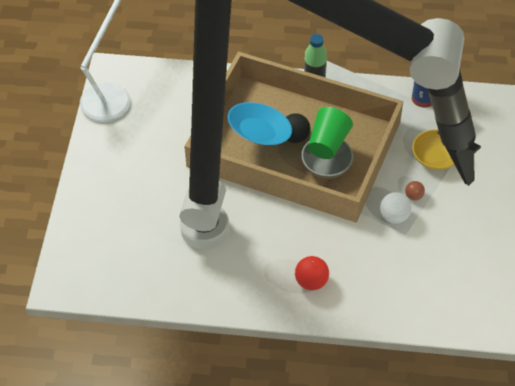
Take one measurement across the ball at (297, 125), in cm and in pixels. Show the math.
True size ≈ 6.4 cm
Opposite edges: (297, 113), (298, 142)
Size in pixels = √((298 − 297)² + (142 − 113)²) = 29 px
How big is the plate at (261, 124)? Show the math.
True size ≈ 14.4 cm
Opposite edges: (228, 113), (291, 134)
Size in pixels = √((291 − 228)² + (134 − 113)²) = 66 px
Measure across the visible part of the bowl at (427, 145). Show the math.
True size ≈ 9.1 cm
Opposite edges: (421, 132), (438, 169)
Size in pixels = √((438 − 421)² + (169 − 132)²) = 41 px
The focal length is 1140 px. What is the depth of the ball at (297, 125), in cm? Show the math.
Depth = focal length × true size / size in pixels = 1140 × 6.4 / 29 = 251.6 cm
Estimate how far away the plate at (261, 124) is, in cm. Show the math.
Depth = focal length × true size / size in pixels = 1140 × 14.4 / 66 = 248.7 cm
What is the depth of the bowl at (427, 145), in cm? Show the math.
Depth = focal length × true size / size in pixels = 1140 × 9.1 / 41 = 253.0 cm
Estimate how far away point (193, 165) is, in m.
2.215
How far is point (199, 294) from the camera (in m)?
2.343
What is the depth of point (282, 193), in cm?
246.9
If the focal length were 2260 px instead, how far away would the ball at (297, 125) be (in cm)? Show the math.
Depth = focal length × true size / size in pixels = 2260 × 6.4 / 29 = 498.8 cm
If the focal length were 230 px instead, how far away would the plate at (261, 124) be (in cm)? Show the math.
Depth = focal length × true size / size in pixels = 230 × 14.4 / 66 = 50.2 cm
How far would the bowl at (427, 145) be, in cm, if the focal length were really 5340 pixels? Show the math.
Depth = focal length × true size / size in pixels = 5340 × 9.1 / 41 = 1185.2 cm
